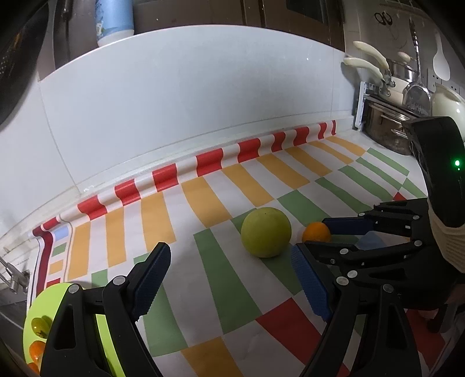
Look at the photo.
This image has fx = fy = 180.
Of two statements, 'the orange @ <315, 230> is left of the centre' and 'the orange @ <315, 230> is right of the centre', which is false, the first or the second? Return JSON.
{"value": "the first"}
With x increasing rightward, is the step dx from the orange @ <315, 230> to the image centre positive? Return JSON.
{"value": "no"}
